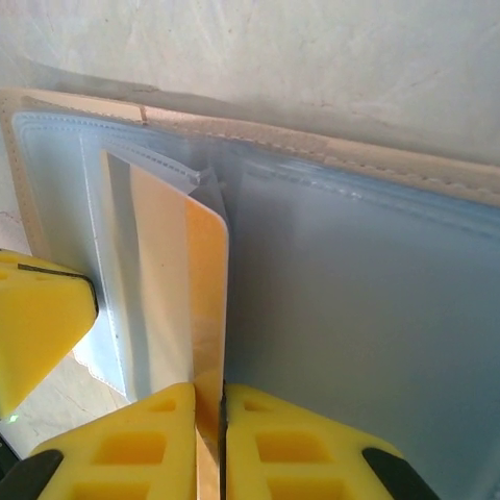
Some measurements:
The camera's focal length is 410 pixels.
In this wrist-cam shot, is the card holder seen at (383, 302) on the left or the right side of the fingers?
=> right
